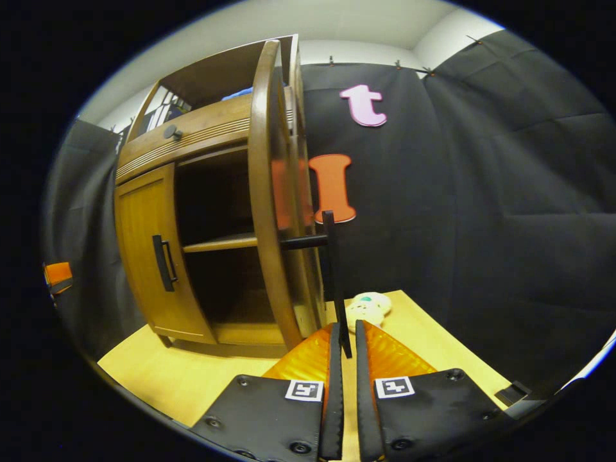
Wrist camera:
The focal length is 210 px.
In this image, the depth of the shelf seen at x=220, y=244 is roughly 16.3 centimetres.
Seen from the camera, of point x=330, y=345 and point x=411, y=282 the further one is point x=411, y=282.
The estimated depth of point x=350, y=117 from the camera is 30.0 centimetres.
Measured from the camera, the closer of point x=514, y=233 and point x=267, y=169 is point x=267, y=169.
The distance from the camera to point x=389, y=248 is 33.9 centimetres.
